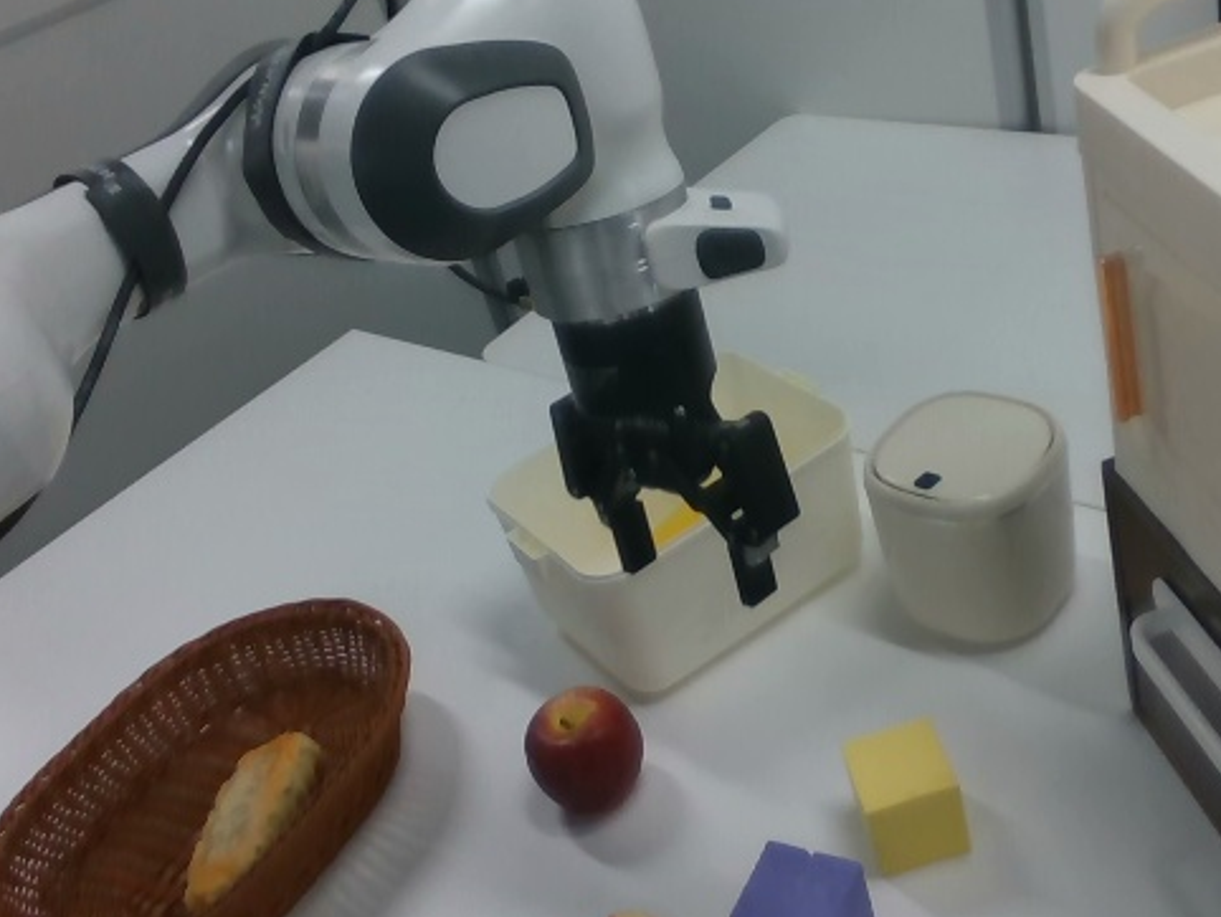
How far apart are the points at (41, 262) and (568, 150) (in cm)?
21.6
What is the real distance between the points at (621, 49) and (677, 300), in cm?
13.0
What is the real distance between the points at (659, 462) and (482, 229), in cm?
17.4
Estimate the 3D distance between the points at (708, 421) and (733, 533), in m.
0.057
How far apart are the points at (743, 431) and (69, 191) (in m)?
0.314
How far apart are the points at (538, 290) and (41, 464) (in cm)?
25.5
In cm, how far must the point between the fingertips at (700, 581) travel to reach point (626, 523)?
5.3
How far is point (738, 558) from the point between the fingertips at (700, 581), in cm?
5.8
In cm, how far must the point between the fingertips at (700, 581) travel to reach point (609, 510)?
6.2
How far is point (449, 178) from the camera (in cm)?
62.1
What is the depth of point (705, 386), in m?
0.756
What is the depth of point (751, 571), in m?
0.775
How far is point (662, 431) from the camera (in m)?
0.766
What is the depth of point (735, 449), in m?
0.731
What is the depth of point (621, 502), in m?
0.836
